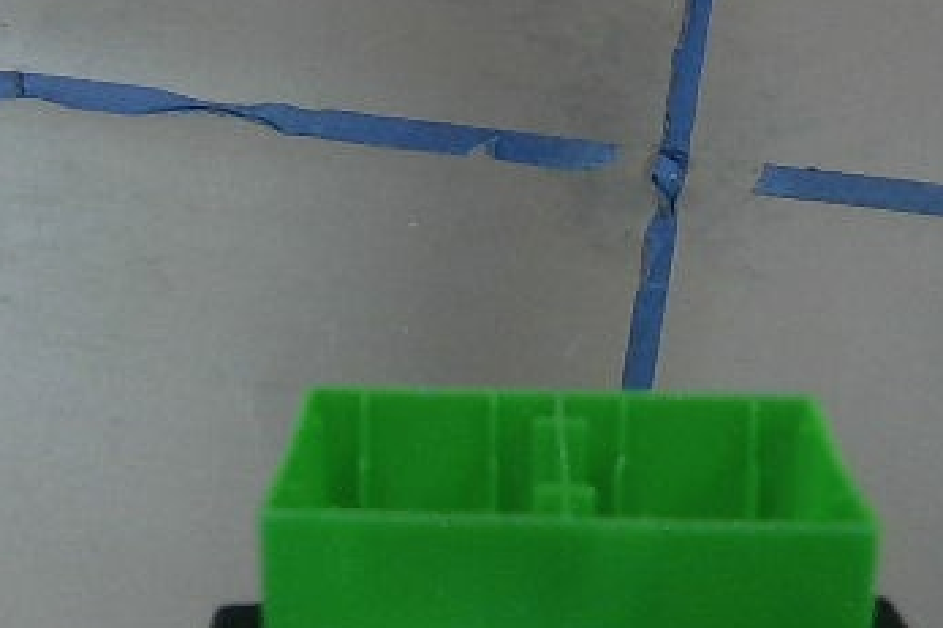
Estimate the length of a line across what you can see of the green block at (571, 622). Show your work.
True span ≈ 6.4 cm
Opposite edges: (264, 622), (870, 622)
Span in pixels = 870 - 264 = 606 px
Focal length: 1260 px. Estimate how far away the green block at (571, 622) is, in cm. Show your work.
Depth = focal length · true span / span in pixels = 1260 · 6.4 / 606 = 13.3 cm
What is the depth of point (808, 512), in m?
0.147
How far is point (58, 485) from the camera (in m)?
0.441
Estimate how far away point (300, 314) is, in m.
0.423
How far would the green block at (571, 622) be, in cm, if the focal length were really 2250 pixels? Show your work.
Depth = focal length · true span / span in pixels = 2250 · 6.4 / 606 = 23.8 cm
